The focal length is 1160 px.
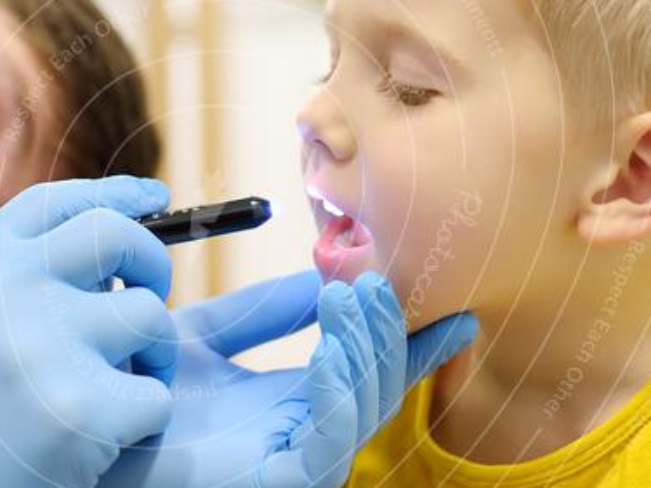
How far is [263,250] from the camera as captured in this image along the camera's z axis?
664 millimetres

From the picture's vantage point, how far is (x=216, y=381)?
651mm

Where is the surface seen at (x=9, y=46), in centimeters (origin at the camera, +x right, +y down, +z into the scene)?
(-18, -11, 64)

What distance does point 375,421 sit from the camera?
1.99 ft

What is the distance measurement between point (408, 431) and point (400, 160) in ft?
0.61

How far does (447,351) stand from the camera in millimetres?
628

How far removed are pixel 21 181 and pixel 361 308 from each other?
0.21 m

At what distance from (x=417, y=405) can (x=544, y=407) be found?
7 cm

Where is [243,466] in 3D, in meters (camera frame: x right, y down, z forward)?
(-0.04, 0.11, 0.59)

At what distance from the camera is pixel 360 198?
0.60 meters

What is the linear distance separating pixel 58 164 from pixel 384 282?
20cm

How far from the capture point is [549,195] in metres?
0.60

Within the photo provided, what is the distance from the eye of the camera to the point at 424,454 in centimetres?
68

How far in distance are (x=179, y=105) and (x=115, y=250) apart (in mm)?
112

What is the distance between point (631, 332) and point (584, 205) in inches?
3.5

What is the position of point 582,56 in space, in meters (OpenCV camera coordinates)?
(0.12, -0.09, 0.58)

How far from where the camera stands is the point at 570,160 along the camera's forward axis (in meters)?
0.60

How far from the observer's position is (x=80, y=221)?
0.58 meters
